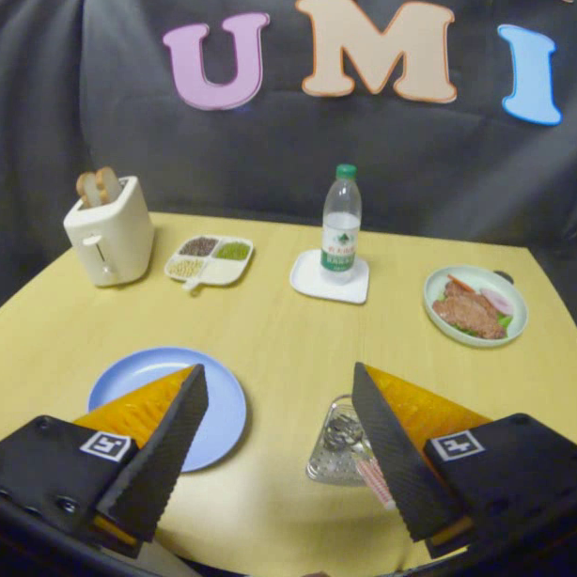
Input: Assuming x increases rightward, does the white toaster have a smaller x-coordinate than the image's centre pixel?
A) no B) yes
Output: B
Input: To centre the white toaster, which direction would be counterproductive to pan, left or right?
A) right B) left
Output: A
